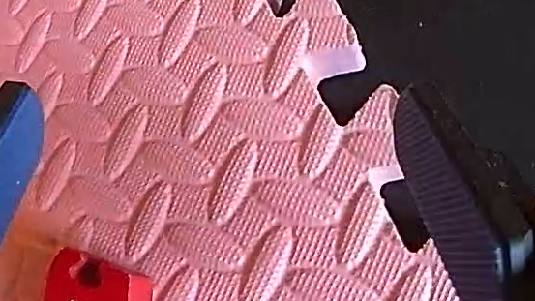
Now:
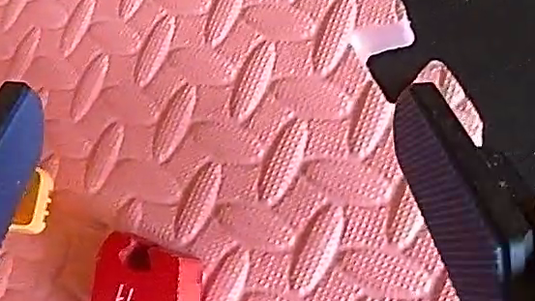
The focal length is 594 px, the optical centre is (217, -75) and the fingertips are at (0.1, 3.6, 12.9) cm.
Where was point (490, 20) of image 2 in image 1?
[440, 46]
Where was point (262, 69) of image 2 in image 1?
[214, 90]
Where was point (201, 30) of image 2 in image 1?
[154, 51]
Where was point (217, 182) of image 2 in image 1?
[167, 201]
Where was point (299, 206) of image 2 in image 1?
[248, 226]
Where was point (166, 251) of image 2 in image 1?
[116, 268]
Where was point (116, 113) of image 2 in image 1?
[69, 130]
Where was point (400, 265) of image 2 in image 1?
[349, 286]
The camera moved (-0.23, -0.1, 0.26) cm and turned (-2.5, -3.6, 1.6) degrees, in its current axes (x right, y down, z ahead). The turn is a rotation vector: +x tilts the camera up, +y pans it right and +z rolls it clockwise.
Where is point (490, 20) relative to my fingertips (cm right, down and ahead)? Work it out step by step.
In image 1: (440, 46)
Lens distortion: too large to triangulate
Depth ~ 17.0 cm
Right of the camera ~ 8.5 cm
Down from the camera ~ 3.0 cm
Offset = (right, down, depth) - fingertips = (8.5, 3.0, 17.0) - (0.1, 3.6, 12.9) = (8.4, -0.6, 4.1) cm
Would the fingertips close on that exact spot? no
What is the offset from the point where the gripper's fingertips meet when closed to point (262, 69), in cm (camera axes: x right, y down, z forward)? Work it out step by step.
In image 1: (214, 90)
Lens distortion: small
Corrected for the turn = (214, 90) rotated by (2.5, 3.6, -1.6) degrees = (255, 62)
Parallax in x = 255 - 262 = -7 px, too small to triangulate
Depth ~ 19.5 cm
Right of the camera = (x - centre x) * depth / focal length = (262 - 217) * 19.5 / 594 = 1.5 cm
Down from the camera = (y - centre y) * depth / focal length = (69 - (-75)) * 19.5 / 594 = 4.7 cm
Offset = (right, down, depth) - fingertips = (1.5, 4.7, 19.5) - (0.1, 3.6, 12.9) = (1.4, 1.1, 6.6) cm
Would the fingertips close on that exact spot? no
